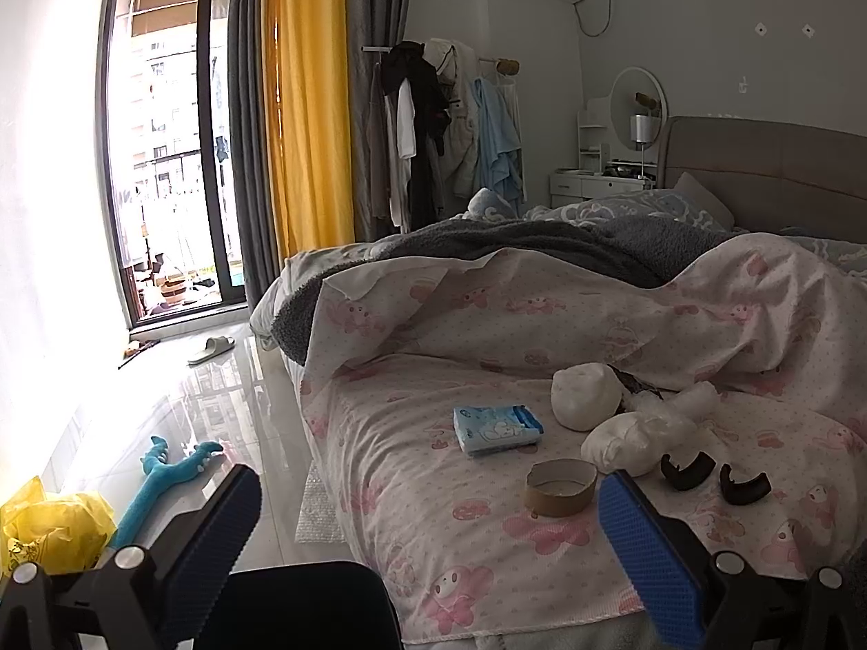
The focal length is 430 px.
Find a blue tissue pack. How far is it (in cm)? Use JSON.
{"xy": [496, 429], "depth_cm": 35.8}
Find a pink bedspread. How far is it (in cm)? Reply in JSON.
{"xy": [431, 502], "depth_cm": 32.5}
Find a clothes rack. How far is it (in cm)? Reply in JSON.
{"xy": [444, 129], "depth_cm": 193.6}
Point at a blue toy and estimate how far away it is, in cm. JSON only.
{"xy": [169, 481], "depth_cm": 93.2}
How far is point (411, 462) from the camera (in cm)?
37.9
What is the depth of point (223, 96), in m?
1.819
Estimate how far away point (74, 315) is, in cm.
127.0
